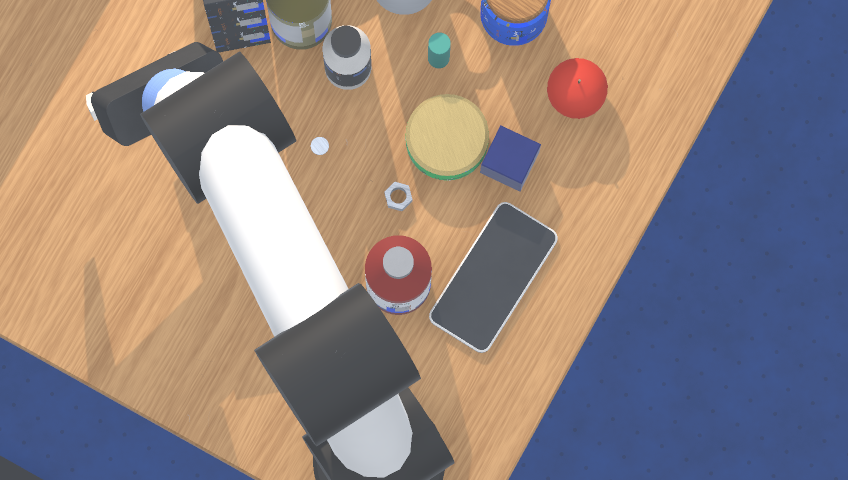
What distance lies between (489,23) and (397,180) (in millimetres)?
187

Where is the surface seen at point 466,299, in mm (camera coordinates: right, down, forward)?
(43, 61, 3040)

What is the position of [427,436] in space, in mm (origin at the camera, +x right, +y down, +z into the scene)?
(3, 186, 2827)

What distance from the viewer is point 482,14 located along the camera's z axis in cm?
305.6

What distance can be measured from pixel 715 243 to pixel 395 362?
4.020 feet

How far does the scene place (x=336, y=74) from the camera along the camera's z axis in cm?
302.1

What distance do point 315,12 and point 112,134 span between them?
0.780 feet

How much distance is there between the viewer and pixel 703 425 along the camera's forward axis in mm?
3709

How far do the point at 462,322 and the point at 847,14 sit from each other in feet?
3.220

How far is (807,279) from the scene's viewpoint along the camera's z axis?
3.740m

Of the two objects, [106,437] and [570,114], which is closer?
[570,114]

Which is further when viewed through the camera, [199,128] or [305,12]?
[305,12]

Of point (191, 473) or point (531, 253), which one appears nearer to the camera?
point (531, 253)

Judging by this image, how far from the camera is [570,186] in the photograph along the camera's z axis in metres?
3.068

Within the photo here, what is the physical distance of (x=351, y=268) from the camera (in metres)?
3.052

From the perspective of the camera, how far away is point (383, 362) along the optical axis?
8.486 ft

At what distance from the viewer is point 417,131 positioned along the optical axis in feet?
9.974
